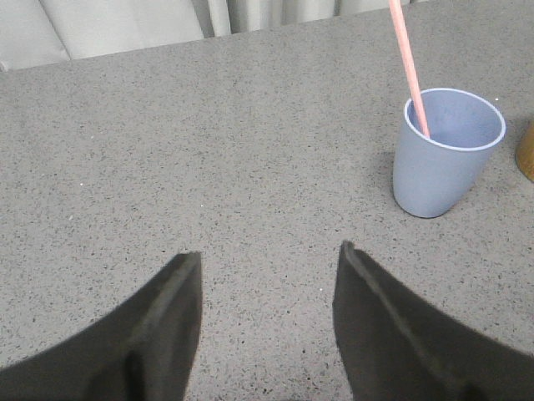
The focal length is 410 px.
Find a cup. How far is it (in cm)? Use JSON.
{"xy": [436, 169], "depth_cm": 33.2}
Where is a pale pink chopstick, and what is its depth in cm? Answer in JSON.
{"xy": [399, 16], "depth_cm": 31.4}
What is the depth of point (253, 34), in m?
0.64
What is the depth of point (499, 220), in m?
0.39
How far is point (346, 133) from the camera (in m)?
0.48
